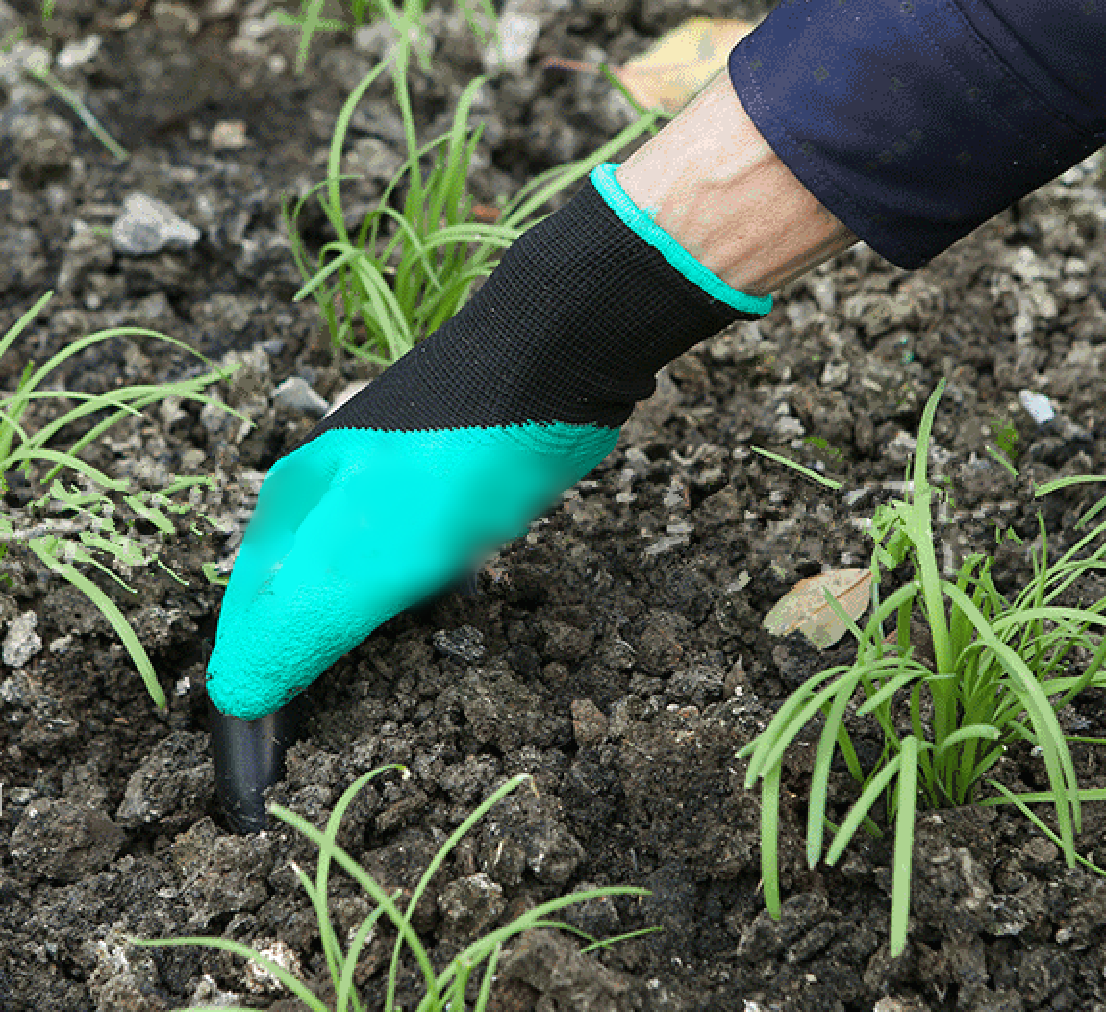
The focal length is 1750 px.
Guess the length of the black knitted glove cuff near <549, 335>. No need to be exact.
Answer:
12 centimetres
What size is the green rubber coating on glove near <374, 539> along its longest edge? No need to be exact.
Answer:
15 centimetres
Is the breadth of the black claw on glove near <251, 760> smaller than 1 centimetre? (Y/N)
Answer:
N
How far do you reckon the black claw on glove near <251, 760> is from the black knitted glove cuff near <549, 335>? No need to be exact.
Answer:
17 centimetres
